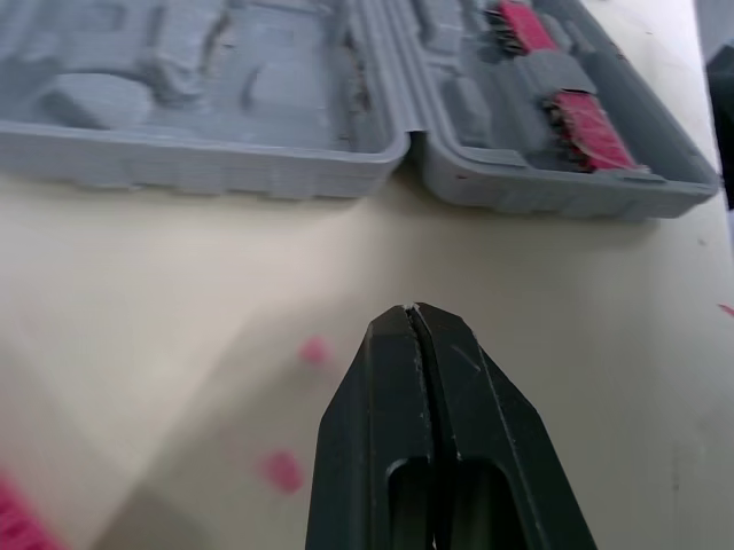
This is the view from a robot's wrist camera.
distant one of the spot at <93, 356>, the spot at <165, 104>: The spot at <165, 104>.
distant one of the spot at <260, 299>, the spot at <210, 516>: The spot at <260, 299>.
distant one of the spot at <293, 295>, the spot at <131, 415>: The spot at <293, 295>.
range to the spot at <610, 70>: 8.0 inches.
